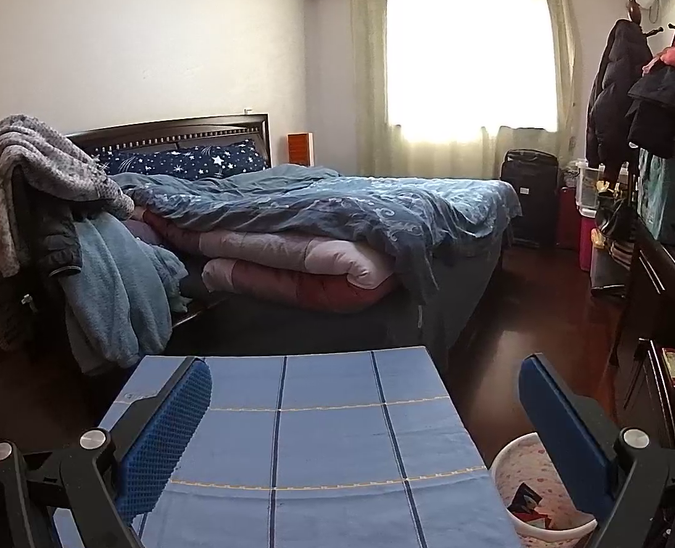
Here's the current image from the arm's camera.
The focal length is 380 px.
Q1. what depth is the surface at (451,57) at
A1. about 2.73m

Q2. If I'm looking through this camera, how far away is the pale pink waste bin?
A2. about 0.59m

